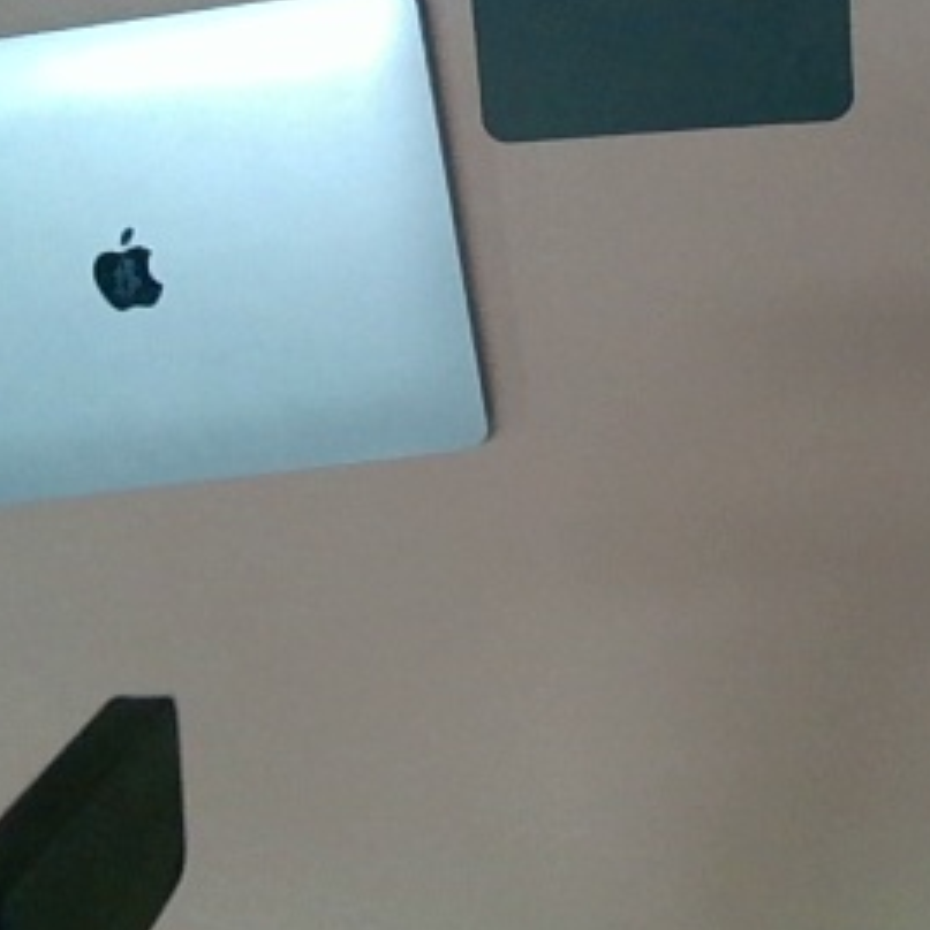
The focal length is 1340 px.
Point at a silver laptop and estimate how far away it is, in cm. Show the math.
Position in the image: (129, 254)
Opposite edges: (84, 30), (149, 482)
Span in the image = sqrt((149 - 84)**2 + (482 - 30)**2) = 457 px
Actual span ~ 21.0 cm
Distance from the camera = focal length * actual span / span in the image = 1340 * 21.0 / 457 = 61.6 cm
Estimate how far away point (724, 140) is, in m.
0.599
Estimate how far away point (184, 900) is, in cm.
68.0
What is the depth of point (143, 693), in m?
0.656
